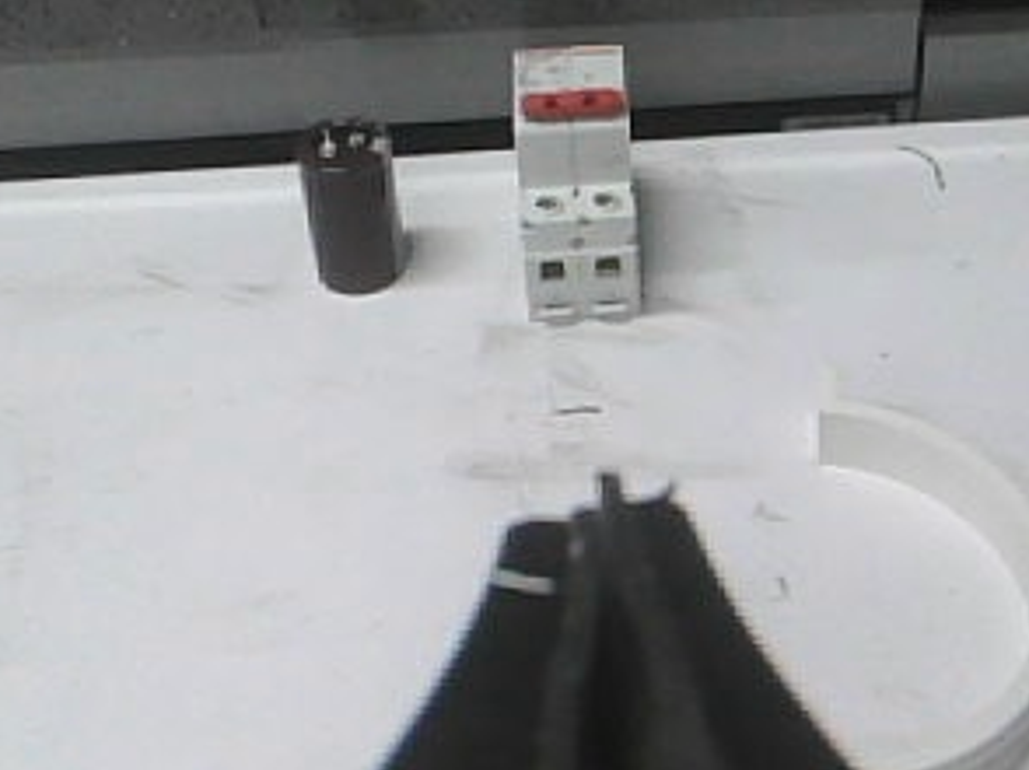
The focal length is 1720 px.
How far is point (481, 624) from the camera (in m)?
0.097
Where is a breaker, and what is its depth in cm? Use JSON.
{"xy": [572, 99], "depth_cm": 51.7}
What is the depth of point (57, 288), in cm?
57.2
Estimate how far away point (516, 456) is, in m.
0.499
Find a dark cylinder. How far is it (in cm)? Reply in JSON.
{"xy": [348, 152], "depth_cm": 53.5}
